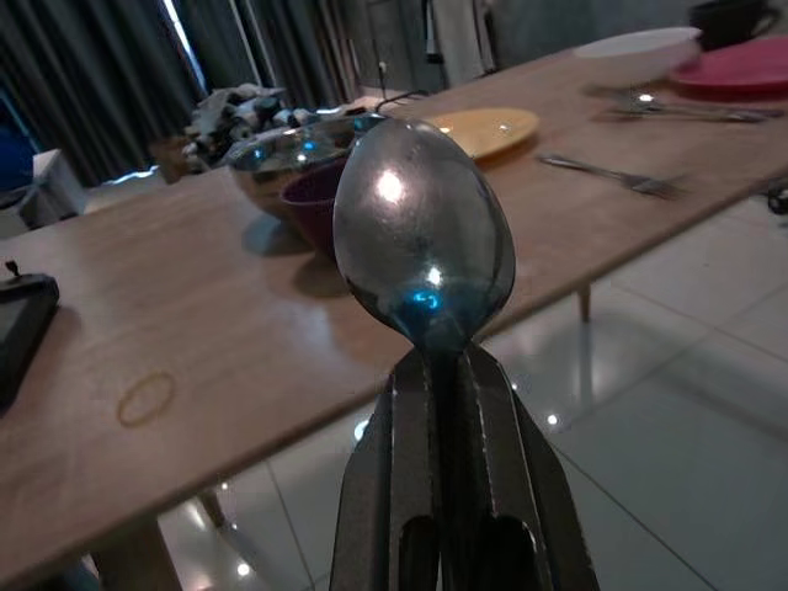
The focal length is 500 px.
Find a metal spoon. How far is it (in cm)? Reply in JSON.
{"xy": [422, 239], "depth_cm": 11.3}
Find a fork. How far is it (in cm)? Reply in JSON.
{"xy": [660, 187], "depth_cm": 40.0}
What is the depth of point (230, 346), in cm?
36.0
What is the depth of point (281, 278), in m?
0.430
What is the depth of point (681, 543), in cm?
84.2
